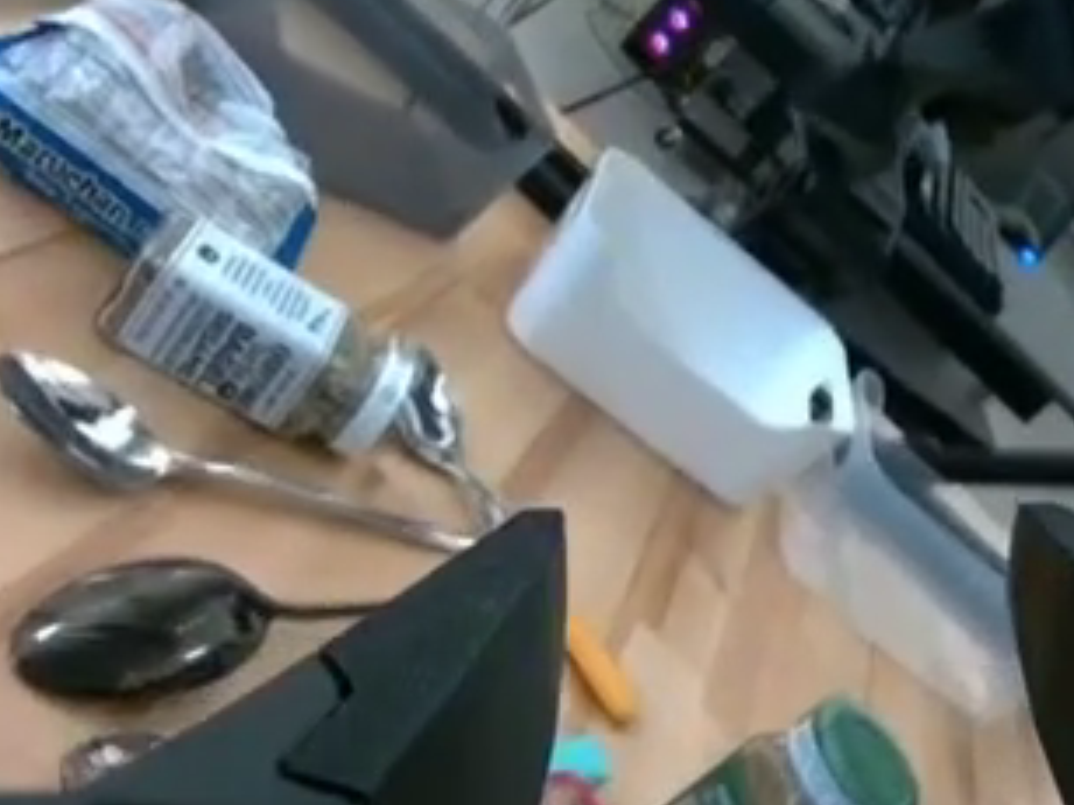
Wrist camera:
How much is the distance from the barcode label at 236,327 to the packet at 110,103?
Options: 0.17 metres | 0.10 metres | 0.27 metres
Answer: 0.10 metres
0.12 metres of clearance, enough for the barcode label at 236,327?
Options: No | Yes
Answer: Yes
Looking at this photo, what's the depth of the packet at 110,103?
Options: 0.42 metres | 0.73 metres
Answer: 0.42 metres
